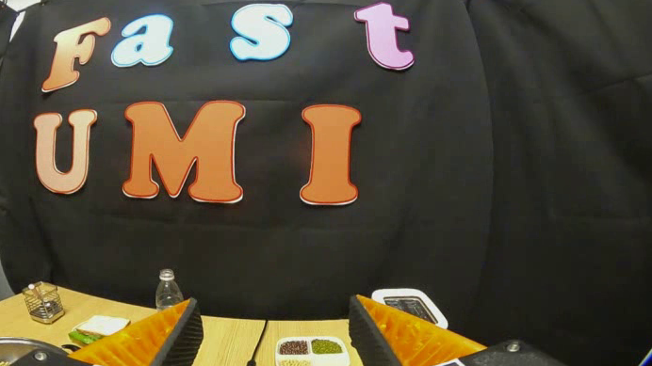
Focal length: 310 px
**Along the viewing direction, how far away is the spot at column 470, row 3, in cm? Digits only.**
93.6

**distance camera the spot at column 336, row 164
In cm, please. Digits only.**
84.1

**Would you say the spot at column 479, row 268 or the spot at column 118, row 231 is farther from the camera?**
spot at column 479, row 268

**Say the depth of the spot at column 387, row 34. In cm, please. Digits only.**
85.9

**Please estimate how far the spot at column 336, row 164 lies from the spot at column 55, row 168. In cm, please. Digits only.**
92.4

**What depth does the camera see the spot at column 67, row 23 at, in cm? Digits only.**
67.9

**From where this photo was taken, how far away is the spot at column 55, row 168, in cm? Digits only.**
69.8

